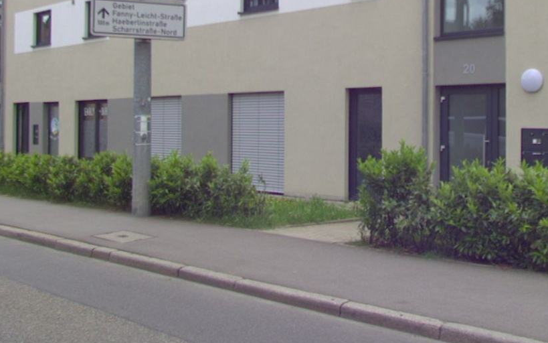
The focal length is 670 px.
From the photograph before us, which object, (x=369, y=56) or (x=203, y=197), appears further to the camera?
(x=369, y=56)

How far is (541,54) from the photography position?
11.3 meters

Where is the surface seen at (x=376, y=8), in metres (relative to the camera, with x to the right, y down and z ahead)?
(2.17, -3.33, 13.74)

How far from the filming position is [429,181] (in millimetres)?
8299

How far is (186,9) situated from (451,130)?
562cm

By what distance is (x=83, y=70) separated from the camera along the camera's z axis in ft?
73.2

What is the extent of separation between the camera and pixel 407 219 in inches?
311

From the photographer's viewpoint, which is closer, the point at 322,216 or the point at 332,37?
the point at 322,216

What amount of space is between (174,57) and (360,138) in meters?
6.48

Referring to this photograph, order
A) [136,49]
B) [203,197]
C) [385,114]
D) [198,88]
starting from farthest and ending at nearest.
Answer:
[136,49]
[198,88]
[385,114]
[203,197]

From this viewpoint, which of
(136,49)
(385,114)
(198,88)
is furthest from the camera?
(136,49)

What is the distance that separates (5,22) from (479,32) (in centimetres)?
2038

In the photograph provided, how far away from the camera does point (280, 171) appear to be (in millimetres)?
16165

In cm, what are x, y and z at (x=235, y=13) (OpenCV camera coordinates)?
(-97, -394, 1694)

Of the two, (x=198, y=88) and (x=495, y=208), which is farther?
(x=198, y=88)

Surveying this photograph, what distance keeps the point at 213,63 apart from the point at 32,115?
10.3m

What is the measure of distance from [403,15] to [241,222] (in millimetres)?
5681

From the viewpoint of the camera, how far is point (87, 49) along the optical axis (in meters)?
22.1

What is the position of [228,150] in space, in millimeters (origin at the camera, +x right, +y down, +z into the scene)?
(-1151, -545, 17402)

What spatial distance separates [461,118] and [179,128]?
8719 millimetres

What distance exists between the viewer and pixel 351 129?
47.9 feet

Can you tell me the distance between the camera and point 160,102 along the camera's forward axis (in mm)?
19900

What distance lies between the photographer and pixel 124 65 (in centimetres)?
2063
